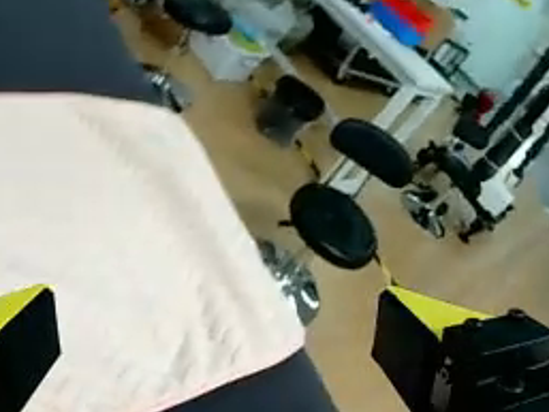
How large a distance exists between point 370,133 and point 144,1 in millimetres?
1552

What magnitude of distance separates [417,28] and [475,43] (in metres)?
2.993

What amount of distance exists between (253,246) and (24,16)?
42.0cm

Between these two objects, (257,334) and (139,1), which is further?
(139,1)

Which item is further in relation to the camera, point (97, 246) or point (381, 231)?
point (381, 231)

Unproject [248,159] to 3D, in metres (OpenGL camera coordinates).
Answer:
(-0.101, 0.185, -1.764)

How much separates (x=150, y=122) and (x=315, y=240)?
768 millimetres

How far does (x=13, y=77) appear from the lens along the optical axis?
41.3 centimetres

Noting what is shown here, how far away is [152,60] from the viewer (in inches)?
73.81

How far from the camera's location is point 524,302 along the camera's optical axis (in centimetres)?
235.2

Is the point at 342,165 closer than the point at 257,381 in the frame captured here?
No

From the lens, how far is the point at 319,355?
134.6cm

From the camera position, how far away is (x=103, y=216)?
373 mm

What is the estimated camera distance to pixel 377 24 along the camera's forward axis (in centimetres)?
171.7

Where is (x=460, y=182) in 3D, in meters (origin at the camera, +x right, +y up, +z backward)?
(1.015, 0.102, -2.307)

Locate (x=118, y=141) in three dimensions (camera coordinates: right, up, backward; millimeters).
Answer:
(-160, 64, -440)

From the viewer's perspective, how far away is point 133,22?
2.006 meters

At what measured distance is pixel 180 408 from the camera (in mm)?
308

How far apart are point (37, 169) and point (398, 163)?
1.093 meters

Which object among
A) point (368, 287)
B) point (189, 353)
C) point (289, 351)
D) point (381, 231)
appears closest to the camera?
point (189, 353)

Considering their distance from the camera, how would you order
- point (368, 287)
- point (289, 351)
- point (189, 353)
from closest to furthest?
point (189, 353), point (289, 351), point (368, 287)

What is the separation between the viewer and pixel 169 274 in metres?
0.375

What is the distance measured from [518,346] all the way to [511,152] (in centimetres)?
259.3
